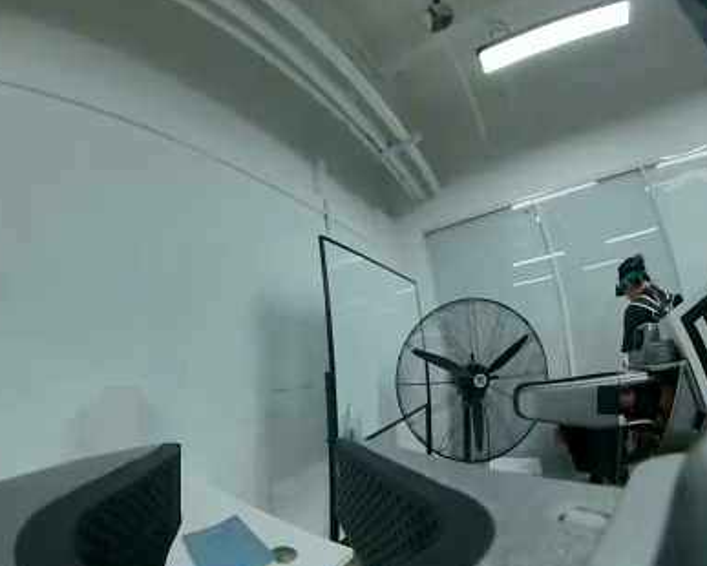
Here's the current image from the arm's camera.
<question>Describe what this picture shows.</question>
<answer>A tilted view of a white-walled room shows a large black fan, a framed white board, a person wearing headgear, and a gripper's dark textured fingers above a white table.</answer>
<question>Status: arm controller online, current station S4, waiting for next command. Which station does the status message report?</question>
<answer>The status message reports station S4.</answer>
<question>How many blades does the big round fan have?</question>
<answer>Three blades</answer>
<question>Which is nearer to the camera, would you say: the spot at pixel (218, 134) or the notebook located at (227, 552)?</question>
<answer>The closer one is the notebook located at (227, 552).</answer>
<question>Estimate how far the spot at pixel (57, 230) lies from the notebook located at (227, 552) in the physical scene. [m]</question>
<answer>Best guess: 1.02 meters.</answer>
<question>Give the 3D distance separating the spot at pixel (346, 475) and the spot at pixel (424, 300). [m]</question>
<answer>They're about 2.78 meters apart.</answer>
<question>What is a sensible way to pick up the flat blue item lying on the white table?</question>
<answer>Grip it by an edge</answer>
